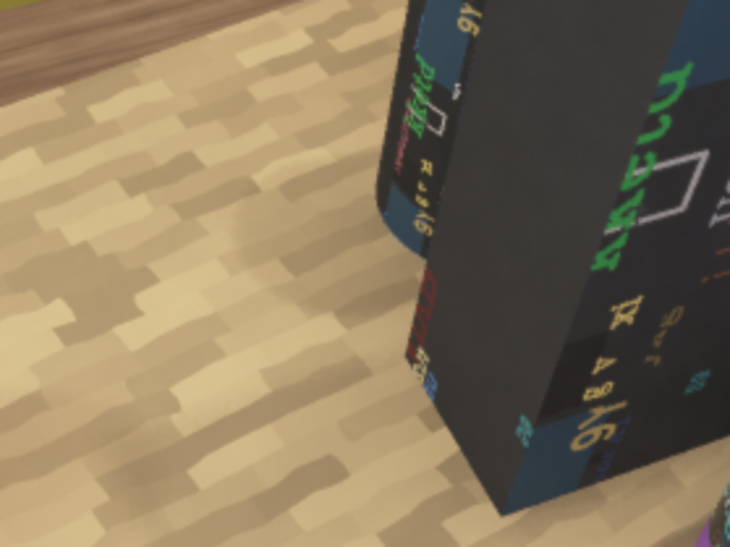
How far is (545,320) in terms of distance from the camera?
375 mm

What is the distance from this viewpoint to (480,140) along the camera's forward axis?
0.383 meters

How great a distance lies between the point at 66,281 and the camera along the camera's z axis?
470 millimetres

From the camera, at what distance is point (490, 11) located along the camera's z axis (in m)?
0.361

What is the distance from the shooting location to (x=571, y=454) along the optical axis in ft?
1.376
